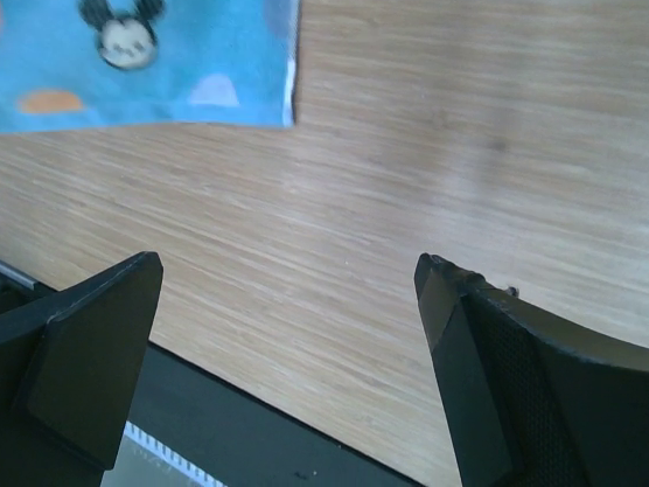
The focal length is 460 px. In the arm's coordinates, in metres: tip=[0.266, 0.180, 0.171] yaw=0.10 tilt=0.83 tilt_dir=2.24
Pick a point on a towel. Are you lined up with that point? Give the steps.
Towel: pixel (130, 26)
Spot straight below the gripper: (417, 192)
Gap right in the picture ~ -0.236 m
Gap up in the picture ~ 0.115 m
Picture right, in the arm's axes = (cos(yaw), sin(yaw)) = (cos(0.10), sin(0.10)) = (0.995, 0.100)
Picture up, in the arm's axes = (-sin(yaw), cos(yaw)) = (-0.100, 0.995)
Move = gap right * picture right + gap up * picture up = -0.236 * (0.995, 0.100) + 0.115 * (-0.100, 0.995) = (-0.246, 0.091) m
Target = tip + move = (0.266, 0.180) + (-0.246, 0.091) = (0.020, 0.271) m
Distance to move = sqrt((-0.246)**2 + 0.091**2) = 0.262 m
Lined up (within 0.02 m)? 0.262 >= 0.02, so no
